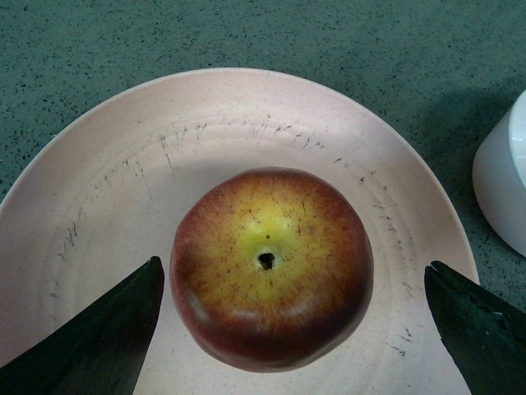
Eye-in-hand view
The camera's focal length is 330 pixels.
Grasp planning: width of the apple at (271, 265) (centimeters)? 6.8 cm
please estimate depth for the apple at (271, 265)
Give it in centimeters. 10.1 cm
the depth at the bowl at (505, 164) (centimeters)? 16.7 cm
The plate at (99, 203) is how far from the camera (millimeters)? 170 mm
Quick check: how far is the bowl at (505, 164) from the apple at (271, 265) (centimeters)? 14.4 cm
